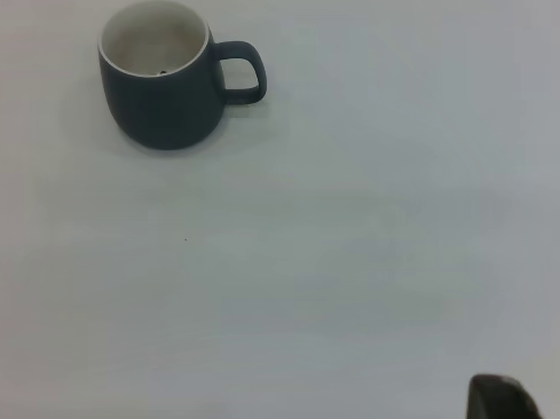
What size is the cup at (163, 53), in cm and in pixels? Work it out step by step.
Physical size ≈ 11.2 cm
Edge pixels: (130, 5), (214, 127)
Size in the image = √((214 - 130)² + (127 - 5)²) = 148 px
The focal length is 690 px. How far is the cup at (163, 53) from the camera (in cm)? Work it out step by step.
Distance = focal length × physical size / size in the image = 690 × 11.2 / 148 = 52.2 cm
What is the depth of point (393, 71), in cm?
62.0
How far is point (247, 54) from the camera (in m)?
0.55
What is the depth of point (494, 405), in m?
0.11
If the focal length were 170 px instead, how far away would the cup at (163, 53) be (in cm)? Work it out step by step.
Distance = focal length × physical size / size in the image = 170 × 11.2 / 148 = 12.9 cm
